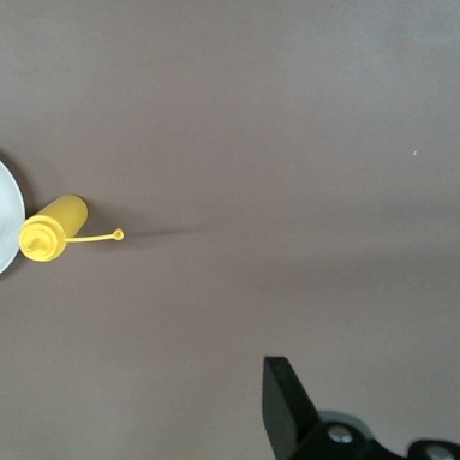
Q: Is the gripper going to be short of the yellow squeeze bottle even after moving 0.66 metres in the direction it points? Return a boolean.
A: False
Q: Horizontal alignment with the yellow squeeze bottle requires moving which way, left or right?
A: left
